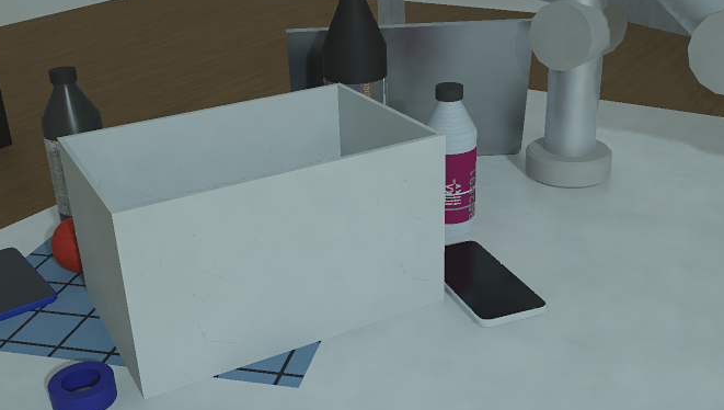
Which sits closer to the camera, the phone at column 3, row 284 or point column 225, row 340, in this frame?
point column 225, row 340
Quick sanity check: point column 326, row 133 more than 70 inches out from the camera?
nope
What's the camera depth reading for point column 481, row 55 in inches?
42.2 inches
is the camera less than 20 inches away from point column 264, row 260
nope
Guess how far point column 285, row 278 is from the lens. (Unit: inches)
28.4 inches
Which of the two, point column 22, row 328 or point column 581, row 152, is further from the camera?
point column 581, row 152
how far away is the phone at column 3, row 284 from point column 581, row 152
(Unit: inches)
27.1 inches
